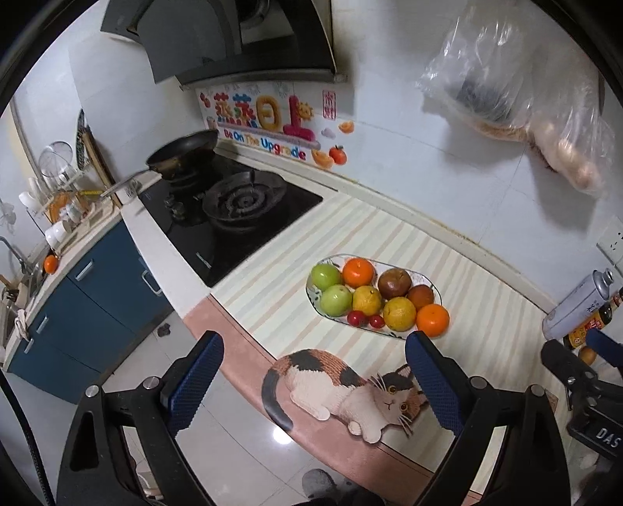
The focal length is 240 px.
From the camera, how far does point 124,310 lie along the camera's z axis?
0.991 meters

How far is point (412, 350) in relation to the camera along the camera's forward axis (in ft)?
0.346

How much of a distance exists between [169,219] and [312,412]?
692 mm

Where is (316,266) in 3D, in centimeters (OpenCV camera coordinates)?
(0.7, 0.5, 46.0)

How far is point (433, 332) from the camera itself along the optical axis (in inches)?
14.21

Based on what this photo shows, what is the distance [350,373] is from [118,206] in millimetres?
1102

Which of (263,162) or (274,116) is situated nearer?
(274,116)

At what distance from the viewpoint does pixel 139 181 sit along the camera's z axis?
857 mm

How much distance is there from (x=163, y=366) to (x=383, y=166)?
4.799 feet

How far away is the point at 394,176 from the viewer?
553 mm

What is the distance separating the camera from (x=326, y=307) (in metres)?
0.415

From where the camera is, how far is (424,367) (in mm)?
91

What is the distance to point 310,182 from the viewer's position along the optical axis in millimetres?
737

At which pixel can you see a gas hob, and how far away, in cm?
[233,210], 63.5 cm

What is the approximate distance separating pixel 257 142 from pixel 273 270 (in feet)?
1.876

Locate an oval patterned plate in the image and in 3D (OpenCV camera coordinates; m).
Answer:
[437,289], at (0.256, 0.052, 0.446)

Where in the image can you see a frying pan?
[182,154]

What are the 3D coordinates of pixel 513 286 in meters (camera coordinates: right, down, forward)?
(0.519, 0.057, 0.456)

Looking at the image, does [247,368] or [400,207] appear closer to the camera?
[247,368]

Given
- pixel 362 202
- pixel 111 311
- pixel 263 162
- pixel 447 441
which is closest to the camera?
pixel 447 441
